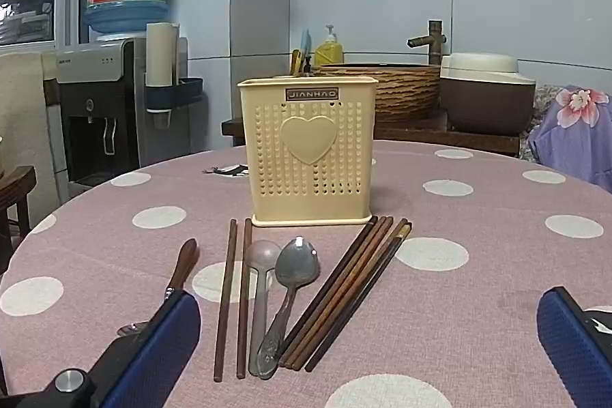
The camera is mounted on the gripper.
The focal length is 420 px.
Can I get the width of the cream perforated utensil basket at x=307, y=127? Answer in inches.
About 5.1 in.
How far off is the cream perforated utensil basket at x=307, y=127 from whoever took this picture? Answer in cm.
Its depth is about 41.8 cm.
